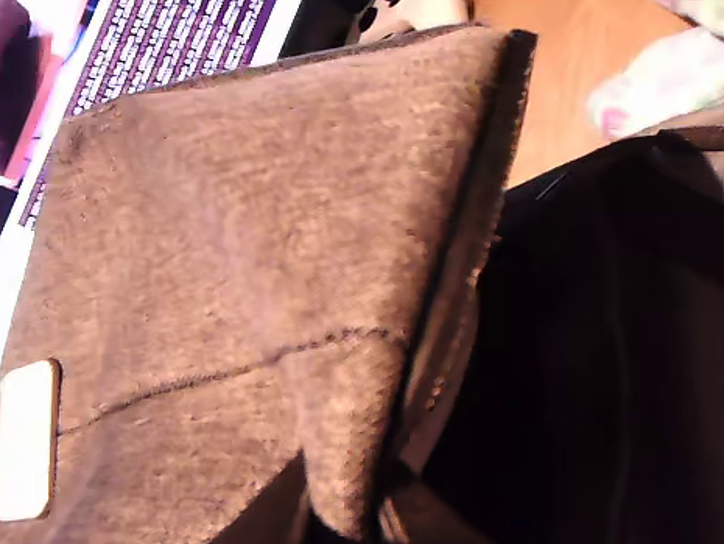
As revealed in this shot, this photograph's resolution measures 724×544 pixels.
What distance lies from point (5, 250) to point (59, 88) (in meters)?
0.125

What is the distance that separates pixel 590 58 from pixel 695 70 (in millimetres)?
114

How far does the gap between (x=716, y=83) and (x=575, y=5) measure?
0.179 m

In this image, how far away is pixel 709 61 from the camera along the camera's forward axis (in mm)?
389

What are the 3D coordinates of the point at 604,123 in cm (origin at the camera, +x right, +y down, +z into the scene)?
(14.1, -8.5, 42.5)

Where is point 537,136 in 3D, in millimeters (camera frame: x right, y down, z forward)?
(123, -95, 510)

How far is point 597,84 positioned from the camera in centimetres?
48.7

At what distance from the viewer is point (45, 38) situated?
0.504 meters

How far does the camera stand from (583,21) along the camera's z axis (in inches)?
20.40

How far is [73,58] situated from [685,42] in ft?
1.325

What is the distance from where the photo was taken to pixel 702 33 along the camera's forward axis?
0.400 m

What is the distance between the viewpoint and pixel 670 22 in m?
0.460

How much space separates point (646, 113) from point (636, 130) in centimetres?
1.0

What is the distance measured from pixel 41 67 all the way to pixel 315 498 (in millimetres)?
493

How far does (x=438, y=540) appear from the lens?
0.090m

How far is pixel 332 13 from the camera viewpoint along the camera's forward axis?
68.9 centimetres

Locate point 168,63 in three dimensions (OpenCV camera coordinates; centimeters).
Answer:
(-15.0, -16.1, 54.9)

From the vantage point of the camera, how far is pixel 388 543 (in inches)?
3.75
